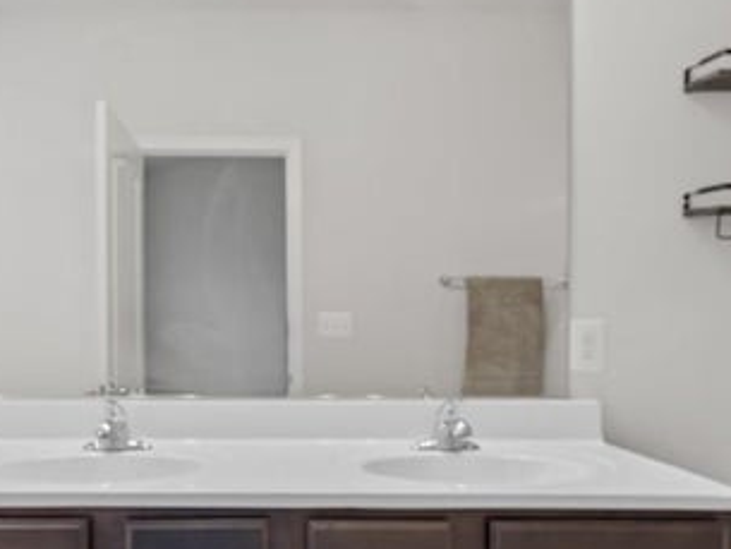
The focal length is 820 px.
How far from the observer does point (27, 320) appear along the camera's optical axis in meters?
1.89

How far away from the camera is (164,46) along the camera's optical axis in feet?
6.44

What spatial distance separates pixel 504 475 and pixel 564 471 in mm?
129

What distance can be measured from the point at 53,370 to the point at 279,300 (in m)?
0.56

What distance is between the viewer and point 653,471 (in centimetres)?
163

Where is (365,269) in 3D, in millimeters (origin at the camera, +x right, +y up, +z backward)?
(-4, 9, -1961)

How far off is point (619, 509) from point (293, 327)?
839mm

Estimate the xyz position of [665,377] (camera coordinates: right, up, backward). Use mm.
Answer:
(704, -248, -2018)

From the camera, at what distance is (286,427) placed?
6.23 ft

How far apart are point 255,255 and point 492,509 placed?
84cm

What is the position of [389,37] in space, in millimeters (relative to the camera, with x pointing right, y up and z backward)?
(51, 559, -2009)

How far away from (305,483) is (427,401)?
1.86ft

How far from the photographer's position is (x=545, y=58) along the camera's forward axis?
2040 mm

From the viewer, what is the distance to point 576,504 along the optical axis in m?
1.41

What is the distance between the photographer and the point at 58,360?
1.89 m

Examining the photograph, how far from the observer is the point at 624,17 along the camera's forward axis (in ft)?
6.74

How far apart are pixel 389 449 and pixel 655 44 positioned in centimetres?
115

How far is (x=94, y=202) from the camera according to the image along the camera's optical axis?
6.29ft
